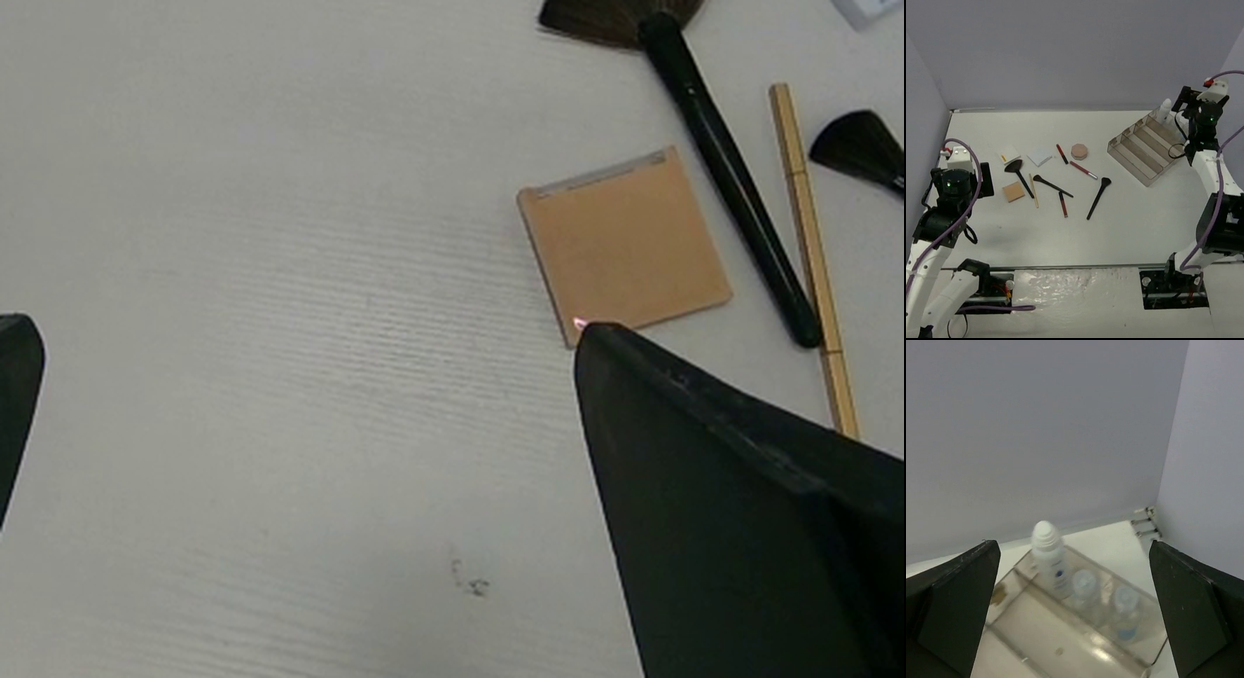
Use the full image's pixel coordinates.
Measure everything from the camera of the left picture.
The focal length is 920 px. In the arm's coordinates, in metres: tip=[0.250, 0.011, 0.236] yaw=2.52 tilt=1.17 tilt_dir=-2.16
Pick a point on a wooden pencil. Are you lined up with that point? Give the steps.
Wooden pencil: at (814, 254)
Going straight down, the gripper lands at: (377, 435)
Offset right in the picture ≈ 0.174 m
Offset up in the picture ≈ 0.068 m
Picture right, in the arm's axes = (cos(yaw), sin(yaw)) = (cos(2.52), sin(2.52)) = (-0.813, 0.582)
Picture up, in the arm's axes = (-sin(yaw), cos(yaw)) = (-0.582, -0.813)
Move = offset right × picture right + offset up × picture up = 0.174 × (-0.813, 0.582) + 0.068 × (-0.582, -0.813) = (-0.181, 0.046) m
New position = tip + move = (0.250, 0.011) + (-0.181, 0.046) = (0.069, 0.057) m
Distance to move = √((-0.181)² + 0.046²) = 0.187 m
Lined up (within 0.02 m)? 0.187 ≥ 0.02, so no
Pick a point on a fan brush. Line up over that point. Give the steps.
Fan brush: at (683, 99)
Going straight down, the gripper lands at: (377, 435)
Offset right in the picture ≈ 0.128 m
Offset up in the picture ≈ 0.134 m
Picture right, in the arm's axes = (cos(yaw), sin(yaw)) = (cos(2.52), sin(2.52)) = (-0.813, 0.582)
Picture up, in the arm's axes = (-sin(yaw), cos(yaw)) = (-0.582, -0.813)
Move = offset right × picture right + offset up × picture up = 0.128 × (-0.813, 0.582) + 0.134 × (-0.582, -0.813) = (-0.182, -0.034) m
New position = tip + move = (0.250, 0.011) + (-0.182, -0.034) = (0.068, -0.023) m
Distance to move = √((-0.182)² + (-0.034)²) = 0.185 m
Lined up before the move (within 0.02 m)? 0.185 ≥ 0.02, so no
